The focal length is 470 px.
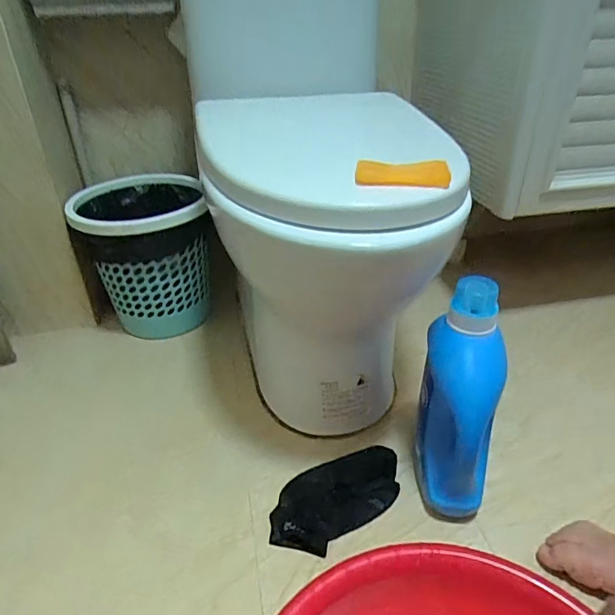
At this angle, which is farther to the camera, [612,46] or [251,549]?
[612,46]

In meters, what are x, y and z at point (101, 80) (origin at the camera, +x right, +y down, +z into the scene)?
(-0.415, -0.456, 0.952)

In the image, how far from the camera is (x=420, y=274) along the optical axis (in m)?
0.558

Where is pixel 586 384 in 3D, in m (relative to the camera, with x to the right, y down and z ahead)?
(0.493, 0.136, 0.835)

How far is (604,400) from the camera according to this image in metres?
0.801

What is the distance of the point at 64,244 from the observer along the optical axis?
925 millimetres

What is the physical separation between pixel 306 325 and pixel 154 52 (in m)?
0.663

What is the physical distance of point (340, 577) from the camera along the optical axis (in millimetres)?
462

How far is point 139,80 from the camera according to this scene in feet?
3.207

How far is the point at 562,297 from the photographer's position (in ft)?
3.545

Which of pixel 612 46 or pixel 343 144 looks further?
pixel 343 144

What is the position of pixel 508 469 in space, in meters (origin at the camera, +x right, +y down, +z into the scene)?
(0.299, 0.240, 0.703)

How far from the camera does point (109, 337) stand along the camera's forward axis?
0.975 m

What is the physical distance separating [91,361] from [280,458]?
450mm

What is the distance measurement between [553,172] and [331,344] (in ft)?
1.596

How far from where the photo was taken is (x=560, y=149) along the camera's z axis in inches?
30.60

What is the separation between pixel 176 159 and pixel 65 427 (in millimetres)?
627

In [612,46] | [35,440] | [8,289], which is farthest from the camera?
[8,289]

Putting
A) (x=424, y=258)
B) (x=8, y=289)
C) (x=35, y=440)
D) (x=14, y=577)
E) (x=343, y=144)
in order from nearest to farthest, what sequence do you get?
(x=424, y=258) < (x=14, y=577) < (x=35, y=440) < (x=8, y=289) < (x=343, y=144)

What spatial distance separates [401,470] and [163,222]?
563 millimetres

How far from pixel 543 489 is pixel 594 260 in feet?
1.803

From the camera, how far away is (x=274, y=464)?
71.5 centimetres

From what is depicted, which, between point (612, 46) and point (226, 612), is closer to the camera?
point (226, 612)
